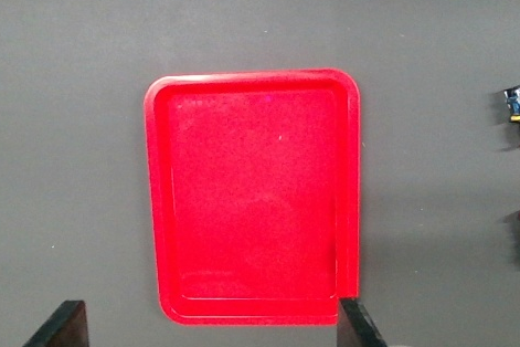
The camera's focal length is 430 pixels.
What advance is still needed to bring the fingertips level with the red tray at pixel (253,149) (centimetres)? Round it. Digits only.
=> 40
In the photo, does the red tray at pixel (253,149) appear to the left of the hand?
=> no
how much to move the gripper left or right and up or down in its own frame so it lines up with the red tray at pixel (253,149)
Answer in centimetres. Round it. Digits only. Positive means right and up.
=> [3, 5]
